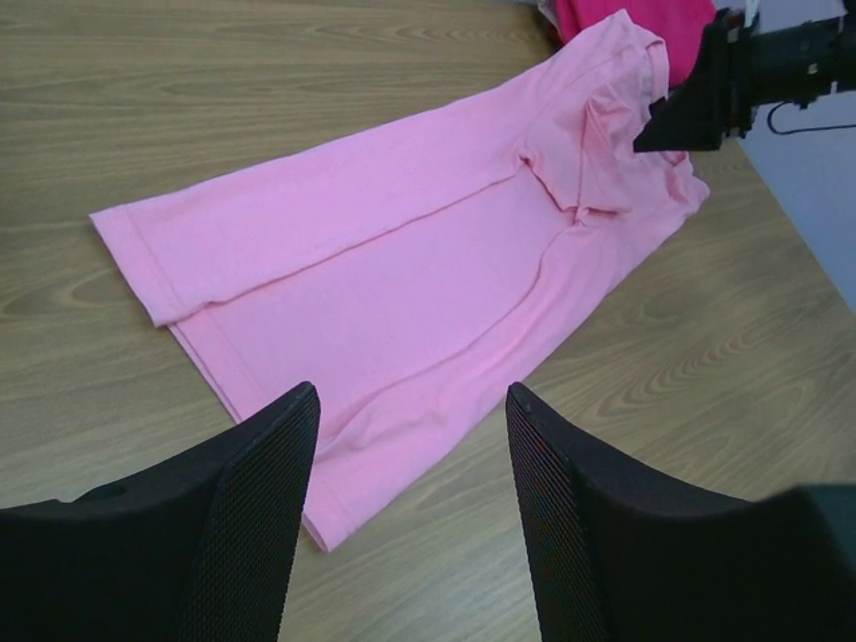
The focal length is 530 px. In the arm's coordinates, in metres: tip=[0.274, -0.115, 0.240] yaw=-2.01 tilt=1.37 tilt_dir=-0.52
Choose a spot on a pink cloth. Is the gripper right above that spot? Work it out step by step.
Pink cloth: pixel (403, 264)
Where the gripper would land: (292, 508)
Gap right in the picture: about 0.068 m
Gap up in the picture: about 0.201 m
Picture right, in the arm's axes = (cos(yaw), sin(yaw)) = (cos(-2.01), sin(-2.01)) = (-0.425, -0.905)
Picture up, in the arm's axes = (-sin(yaw), cos(yaw)) = (0.905, -0.425)
Move = gap right * picture right + gap up * picture up = 0.068 * (-0.425, -0.905) + 0.201 * (0.905, -0.425) = (0.153, -0.147) m
Target = tip + move = (0.274, -0.115) + (0.153, -0.147) = (0.427, -0.262) m
Distance to move = sqrt(0.153^2 + (-0.147)^2) = 0.212 m
Lined up (within 0.02 m)? 0.212 >= 0.02, so no
